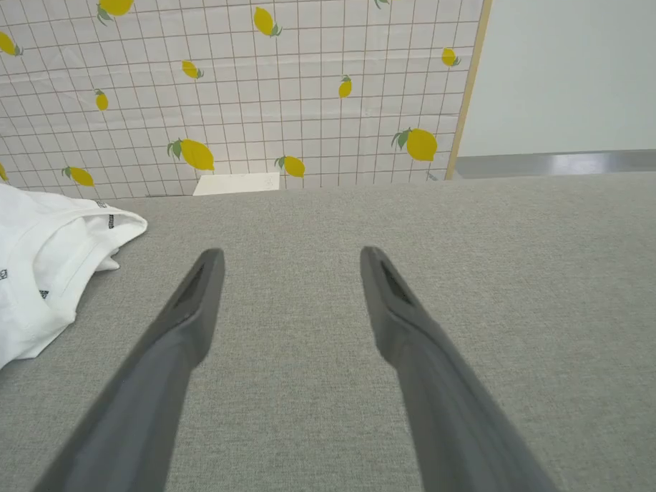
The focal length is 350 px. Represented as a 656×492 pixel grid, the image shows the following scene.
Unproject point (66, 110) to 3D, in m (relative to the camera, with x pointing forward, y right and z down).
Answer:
(0.770, -0.648, -0.339)

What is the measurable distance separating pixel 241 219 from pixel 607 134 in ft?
4.352

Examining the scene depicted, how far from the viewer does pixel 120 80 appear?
0.749 meters

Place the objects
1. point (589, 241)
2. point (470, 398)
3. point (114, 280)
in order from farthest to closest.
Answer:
point (589, 241) > point (114, 280) > point (470, 398)

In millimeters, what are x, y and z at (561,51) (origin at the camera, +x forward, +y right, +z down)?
(1018, 647, -544)

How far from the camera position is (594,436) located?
0.702 ft

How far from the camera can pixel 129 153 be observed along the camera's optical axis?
33.91 inches

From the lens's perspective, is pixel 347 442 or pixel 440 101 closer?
pixel 347 442

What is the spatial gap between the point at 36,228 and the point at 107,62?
0.676 metres

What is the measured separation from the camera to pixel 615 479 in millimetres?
198

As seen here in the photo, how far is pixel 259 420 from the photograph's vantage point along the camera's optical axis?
0.209 m

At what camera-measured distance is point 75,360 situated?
232 mm

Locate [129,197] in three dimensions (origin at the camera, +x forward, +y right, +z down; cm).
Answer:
(93.9, -57.1, -14.2)

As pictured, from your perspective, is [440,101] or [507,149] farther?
[507,149]

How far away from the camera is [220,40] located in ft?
2.398

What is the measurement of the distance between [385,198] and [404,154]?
0.579m

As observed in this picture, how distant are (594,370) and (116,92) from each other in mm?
964

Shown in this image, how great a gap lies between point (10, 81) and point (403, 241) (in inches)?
38.74

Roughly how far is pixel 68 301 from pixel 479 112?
1.167m

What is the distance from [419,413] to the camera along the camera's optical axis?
0.071 m

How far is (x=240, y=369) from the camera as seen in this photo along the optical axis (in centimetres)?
23.3

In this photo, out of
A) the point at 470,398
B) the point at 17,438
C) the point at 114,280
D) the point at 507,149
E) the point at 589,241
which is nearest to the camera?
the point at 470,398

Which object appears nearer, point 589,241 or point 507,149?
point 589,241
